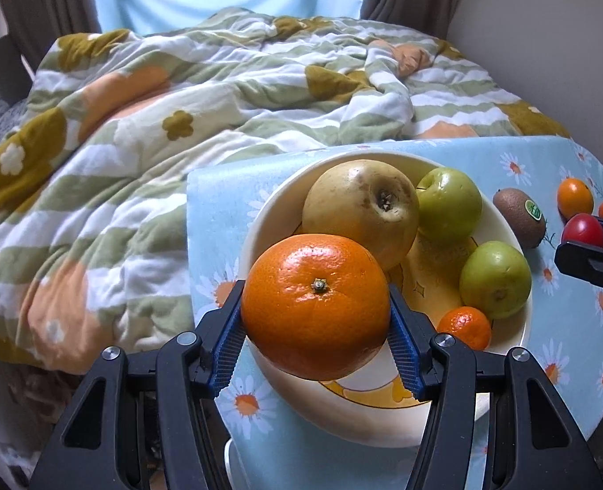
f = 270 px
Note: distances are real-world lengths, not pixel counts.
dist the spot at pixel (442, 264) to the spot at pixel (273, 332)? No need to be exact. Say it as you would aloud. fifteen centimetres
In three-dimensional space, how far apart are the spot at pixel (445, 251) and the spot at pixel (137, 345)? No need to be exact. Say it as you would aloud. forty-two centimetres
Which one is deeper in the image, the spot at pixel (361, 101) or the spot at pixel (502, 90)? the spot at pixel (502, 90)
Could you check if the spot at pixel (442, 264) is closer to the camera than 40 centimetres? yes
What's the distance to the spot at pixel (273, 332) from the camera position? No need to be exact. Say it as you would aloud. nine centimetres
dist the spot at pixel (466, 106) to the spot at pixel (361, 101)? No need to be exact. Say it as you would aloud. thirty-eight centimetres
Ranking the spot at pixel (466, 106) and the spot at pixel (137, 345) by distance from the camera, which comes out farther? the spot at pixel (466, 106)
